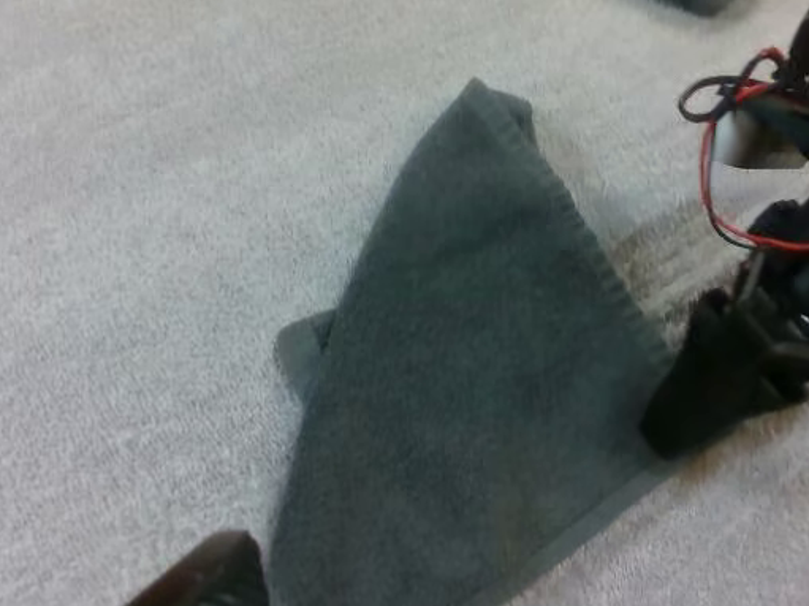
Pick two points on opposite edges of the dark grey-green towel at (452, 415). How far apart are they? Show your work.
Physical span ≈ 15.9 cm
Edges: (346, 289), (568, 553)
Span in the image = √((568 - 346)² + (553 - 289)²) = 345 px
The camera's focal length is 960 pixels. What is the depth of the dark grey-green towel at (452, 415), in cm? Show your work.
Depth = focal length · physical span / span in the image = 960 · 15.9 / 345 = 44.2 cm
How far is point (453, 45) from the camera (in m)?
0.578
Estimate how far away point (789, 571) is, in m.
0.416
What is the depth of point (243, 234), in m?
0.469
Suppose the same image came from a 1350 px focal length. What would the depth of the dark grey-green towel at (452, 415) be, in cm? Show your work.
Depth = focal length · physical span / span in the image = 1350 · 15.9 / 345 = 62.2 cm
